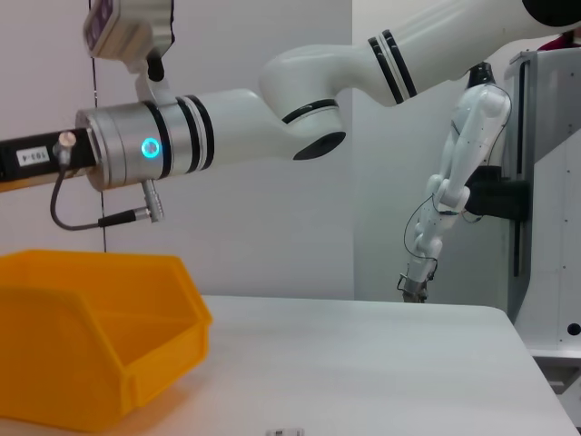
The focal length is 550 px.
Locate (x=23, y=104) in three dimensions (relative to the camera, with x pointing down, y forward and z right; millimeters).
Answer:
(-144, 696, -325)

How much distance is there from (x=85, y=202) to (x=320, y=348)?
0.442m

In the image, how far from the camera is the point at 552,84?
5.819ft

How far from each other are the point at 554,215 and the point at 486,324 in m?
1.312

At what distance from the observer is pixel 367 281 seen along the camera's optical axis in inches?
92.12

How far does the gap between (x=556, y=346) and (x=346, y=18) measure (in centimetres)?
152.1

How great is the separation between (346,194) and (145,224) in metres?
0.318

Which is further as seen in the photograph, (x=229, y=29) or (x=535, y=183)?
(x=535, y=183)

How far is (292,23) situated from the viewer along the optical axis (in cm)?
80.9

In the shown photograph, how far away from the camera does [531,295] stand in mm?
1865

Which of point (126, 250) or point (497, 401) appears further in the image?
point (126, 250)

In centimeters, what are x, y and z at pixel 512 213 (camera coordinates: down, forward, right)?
(-2.2, 187.3, 76.6)

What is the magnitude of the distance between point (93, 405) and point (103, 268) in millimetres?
161

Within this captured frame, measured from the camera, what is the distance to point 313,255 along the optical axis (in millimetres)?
834

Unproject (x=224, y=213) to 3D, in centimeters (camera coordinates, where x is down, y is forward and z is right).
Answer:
(-1.0, 85.0, -9.2)

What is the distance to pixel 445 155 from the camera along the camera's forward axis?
6.823 feet

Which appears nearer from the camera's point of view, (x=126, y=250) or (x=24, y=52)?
(x=24, y=52)

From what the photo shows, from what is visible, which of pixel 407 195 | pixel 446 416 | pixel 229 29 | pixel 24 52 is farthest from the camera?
pixel 407 195

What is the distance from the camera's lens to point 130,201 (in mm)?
873

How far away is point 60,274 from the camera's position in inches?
22.34

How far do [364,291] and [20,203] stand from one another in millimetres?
1815

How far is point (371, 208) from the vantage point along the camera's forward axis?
2.299 m

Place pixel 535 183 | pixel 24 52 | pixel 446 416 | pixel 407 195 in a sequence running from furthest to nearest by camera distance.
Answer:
pixel 407 195, pixel 535 183, pixel 24 52, pixel 446 416
